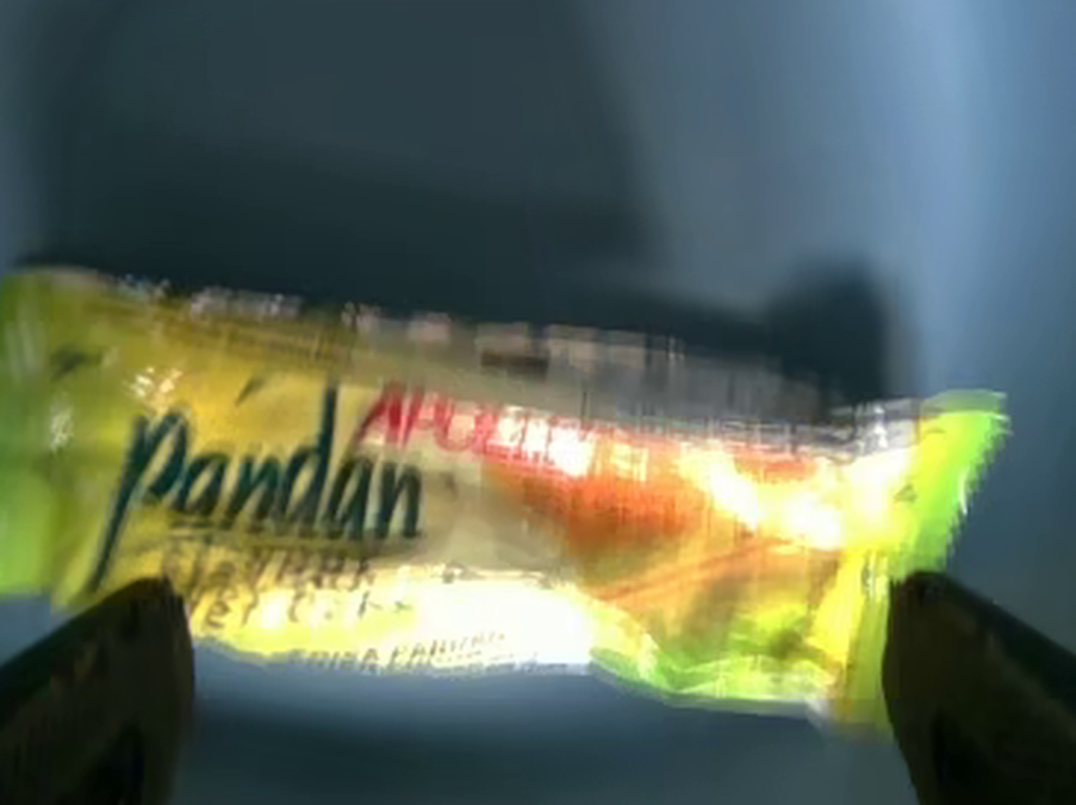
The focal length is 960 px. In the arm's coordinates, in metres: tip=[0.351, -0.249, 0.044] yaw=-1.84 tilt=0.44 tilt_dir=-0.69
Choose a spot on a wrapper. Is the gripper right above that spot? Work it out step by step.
Wrapper: at (408, 511)
Where the gripper would land: (477, 533)
Error right in the picture ≈ -0.009 m
Error up in the picture ≈ 0.003 m
Picture right, in the arm's axes = (cos(yaw), sin(yaw)) = (cos(-1.84), sin(-1.84)) = (-0.266, -0.964)
Picture up, in the arm's axes = (-sin(yaw), cos(yaw)) = (0.964, -0.266)
Move = error right × picture right + error up × picture up = -0.009 × (-0.266, -0.964) + 0.003 × (0.964, -0.266) = (0.005, 0.008) m
Target = tip + move = (0.351, -0.249) + (0.005, 0.008) = (0.356, -0.241) m
Distance to move = √(0.005² + 0.008²) = 0.009 m
Lined up (within 0.02 m)? 0.009 < 0.02, so yes
